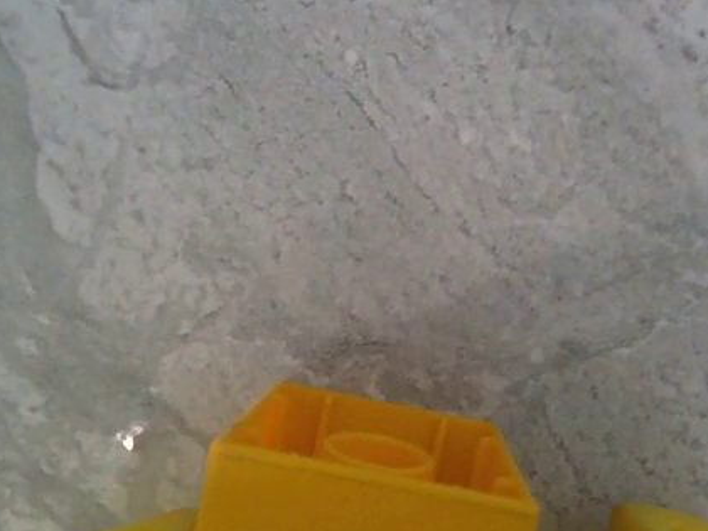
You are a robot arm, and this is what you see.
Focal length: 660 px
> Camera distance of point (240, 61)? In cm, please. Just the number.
9.3
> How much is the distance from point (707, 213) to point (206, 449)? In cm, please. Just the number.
7.8
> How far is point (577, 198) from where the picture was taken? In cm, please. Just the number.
9.0
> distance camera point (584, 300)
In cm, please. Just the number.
9.0
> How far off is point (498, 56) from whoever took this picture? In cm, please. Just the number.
9.0
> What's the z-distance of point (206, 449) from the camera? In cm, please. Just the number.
9.5
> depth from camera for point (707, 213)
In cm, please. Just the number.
8.8
